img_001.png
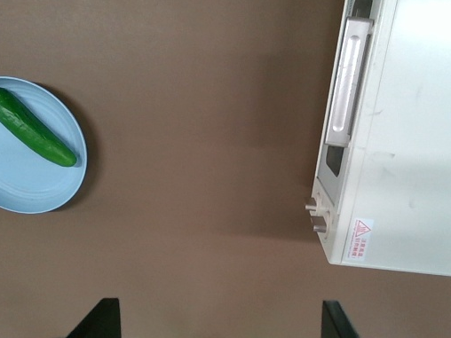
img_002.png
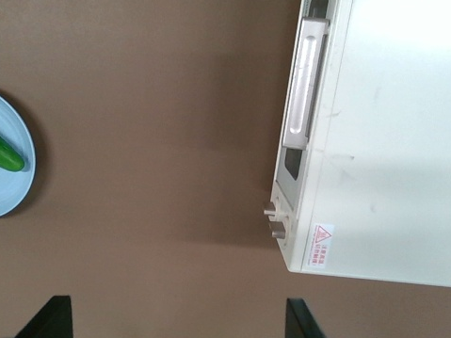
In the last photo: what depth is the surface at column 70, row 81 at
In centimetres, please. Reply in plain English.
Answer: I'd estimate 54.7 cm.
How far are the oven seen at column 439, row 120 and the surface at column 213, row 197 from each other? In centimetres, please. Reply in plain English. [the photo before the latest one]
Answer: About 37.3 cm.
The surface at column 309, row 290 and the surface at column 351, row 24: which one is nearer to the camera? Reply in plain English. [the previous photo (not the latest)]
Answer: Should be the surface at column 351, row 24.
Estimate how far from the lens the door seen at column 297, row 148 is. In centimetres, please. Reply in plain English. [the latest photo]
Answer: The depth is 40.6 cm.
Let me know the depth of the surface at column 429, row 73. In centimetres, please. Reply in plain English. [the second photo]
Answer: Depth: 36.5 cm.
